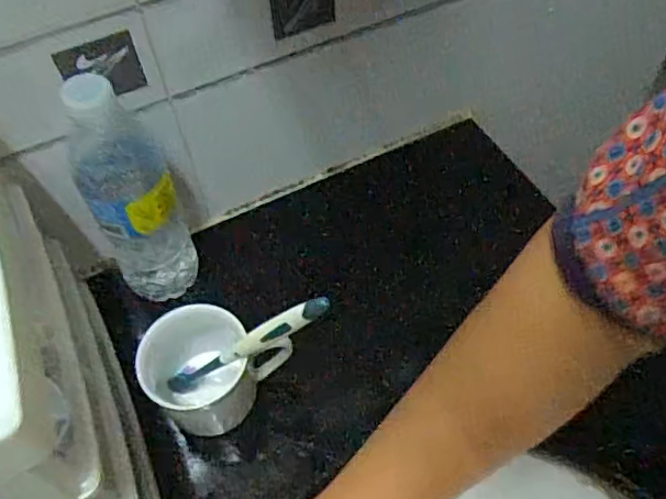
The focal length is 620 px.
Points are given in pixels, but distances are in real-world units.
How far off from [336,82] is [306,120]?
45 millimetres

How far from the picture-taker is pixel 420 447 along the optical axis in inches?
15.13

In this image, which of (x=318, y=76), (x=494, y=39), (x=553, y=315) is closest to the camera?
(x=553, y=315)

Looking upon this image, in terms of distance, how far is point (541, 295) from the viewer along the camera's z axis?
37.1cm

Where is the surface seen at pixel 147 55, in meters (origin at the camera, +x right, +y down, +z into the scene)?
(-0.130, -0.136, 0.433)

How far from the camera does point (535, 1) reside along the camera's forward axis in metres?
0.58

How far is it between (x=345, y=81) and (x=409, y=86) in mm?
73

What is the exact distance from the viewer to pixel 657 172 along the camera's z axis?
0.28m

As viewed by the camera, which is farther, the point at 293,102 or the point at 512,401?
the point at 293,102

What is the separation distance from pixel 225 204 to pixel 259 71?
0.14 metres

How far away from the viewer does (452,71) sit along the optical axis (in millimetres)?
601

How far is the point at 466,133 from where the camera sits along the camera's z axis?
2.174 feet

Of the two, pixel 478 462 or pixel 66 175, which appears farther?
pixel 66 175

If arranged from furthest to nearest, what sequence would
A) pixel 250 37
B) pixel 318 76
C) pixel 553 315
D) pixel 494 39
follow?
pixel 494 39, pixel 318 76, pixel 250 37, pixel 553 315

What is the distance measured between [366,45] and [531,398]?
318mm

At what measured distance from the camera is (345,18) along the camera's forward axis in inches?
19.46

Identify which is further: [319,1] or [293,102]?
[293,102]

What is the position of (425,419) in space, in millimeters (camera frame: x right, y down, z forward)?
(58, 106, 386)

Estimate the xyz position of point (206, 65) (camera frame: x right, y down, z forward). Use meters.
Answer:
(-0.095, -0.138, 0.461)

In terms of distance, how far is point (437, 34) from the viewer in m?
0.56

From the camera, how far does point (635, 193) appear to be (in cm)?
29.1

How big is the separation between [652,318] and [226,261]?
1.235 ft

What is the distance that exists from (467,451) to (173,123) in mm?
324
